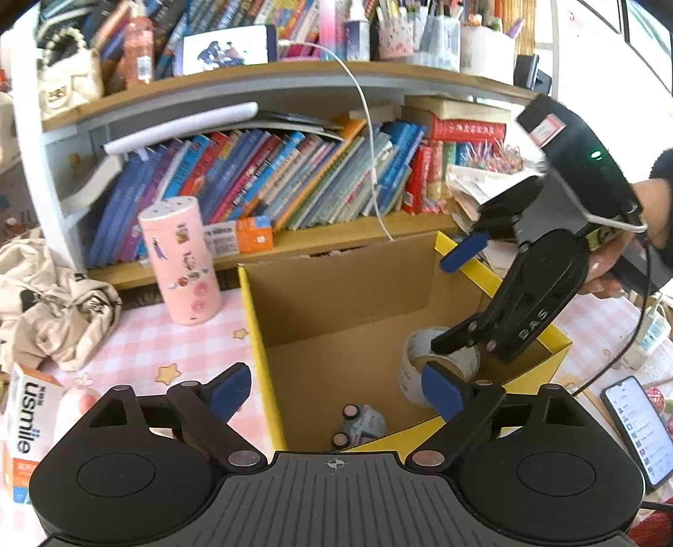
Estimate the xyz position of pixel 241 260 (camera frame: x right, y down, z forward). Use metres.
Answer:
(-0.154, -0.048, 0.481)

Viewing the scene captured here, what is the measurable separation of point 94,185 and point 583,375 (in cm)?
74.7

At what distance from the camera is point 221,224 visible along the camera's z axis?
491 mm

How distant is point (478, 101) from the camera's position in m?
0.528

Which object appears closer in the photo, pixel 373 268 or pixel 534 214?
pixel 534 214

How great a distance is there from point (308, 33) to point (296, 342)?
46.3 cm

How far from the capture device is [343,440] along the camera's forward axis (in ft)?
0.758

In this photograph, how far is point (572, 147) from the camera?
0.371 feet

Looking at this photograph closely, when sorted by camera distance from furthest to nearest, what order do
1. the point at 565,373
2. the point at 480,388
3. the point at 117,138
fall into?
the point at 117,138
the point at 565,373
the point at 480,388

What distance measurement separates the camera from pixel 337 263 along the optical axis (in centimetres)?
34.4

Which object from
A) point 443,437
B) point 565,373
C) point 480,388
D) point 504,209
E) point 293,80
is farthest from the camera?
point 293,80

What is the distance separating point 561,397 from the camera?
0.246ft

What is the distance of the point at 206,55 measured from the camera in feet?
1.071

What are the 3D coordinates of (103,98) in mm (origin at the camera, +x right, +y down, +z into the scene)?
(-321, -263, 276)

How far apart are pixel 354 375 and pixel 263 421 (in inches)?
4.44

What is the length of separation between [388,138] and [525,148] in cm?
34.4

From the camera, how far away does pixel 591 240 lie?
144 mm

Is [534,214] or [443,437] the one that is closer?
[443,437]

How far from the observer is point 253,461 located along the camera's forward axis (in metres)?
0.059

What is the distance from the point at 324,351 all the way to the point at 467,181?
407 millimetres

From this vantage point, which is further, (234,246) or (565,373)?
(234,246)

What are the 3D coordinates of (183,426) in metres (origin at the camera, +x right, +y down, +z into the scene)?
(-0.044, 0.038, 0.075)

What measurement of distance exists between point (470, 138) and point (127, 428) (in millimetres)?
690
